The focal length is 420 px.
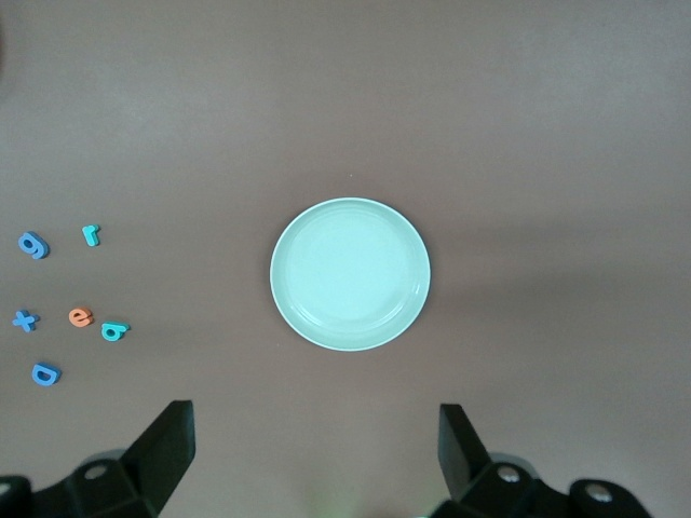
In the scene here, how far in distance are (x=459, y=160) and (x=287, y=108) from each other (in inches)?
8.43

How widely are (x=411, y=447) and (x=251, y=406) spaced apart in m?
0.24

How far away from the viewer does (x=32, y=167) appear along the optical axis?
505mm

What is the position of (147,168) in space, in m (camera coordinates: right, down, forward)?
(-0.245, -0.112, 0.506)

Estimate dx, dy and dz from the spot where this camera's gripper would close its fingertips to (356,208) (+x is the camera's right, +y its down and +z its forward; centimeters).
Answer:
(2.2, -12.3, 34.9)

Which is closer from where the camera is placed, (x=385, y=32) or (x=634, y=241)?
(x=385, y=32)

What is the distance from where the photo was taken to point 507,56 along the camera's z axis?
1.561 ft

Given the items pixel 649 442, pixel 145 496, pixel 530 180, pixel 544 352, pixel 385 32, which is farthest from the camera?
pixel 649 442

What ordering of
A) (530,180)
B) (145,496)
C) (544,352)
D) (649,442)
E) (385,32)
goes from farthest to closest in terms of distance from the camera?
(649,442) → (544,352) → (530,180) → (385,32) → (145,496)

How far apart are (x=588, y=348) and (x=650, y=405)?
137mm

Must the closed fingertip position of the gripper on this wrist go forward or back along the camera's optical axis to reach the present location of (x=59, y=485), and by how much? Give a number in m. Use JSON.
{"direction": "back", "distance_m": 0.058}

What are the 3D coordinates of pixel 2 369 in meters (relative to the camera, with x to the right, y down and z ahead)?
(-0.479, 0.151, 0.574)

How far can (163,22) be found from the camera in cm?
46.5

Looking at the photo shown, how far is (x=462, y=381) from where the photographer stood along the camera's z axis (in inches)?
22.97

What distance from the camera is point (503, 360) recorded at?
575mm

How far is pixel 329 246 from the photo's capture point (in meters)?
0.53

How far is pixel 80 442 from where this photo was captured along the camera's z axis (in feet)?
1.99

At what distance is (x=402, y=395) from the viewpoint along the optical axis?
1.933 feet

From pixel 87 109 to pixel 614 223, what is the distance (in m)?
0.66

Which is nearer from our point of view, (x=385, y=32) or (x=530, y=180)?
(x=385, y=32)

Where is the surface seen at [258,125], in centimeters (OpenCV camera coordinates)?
(-10.6, -16.0, 49.4)

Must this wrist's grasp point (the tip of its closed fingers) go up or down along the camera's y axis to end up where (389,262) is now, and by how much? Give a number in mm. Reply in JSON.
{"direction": "up", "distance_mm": 57}

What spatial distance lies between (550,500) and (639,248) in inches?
21.62

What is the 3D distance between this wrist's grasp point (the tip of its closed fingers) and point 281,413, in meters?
0.47

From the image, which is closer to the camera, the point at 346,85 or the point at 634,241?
the point at 346,85

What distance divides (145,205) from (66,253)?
0.12 m

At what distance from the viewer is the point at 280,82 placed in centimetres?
48.2
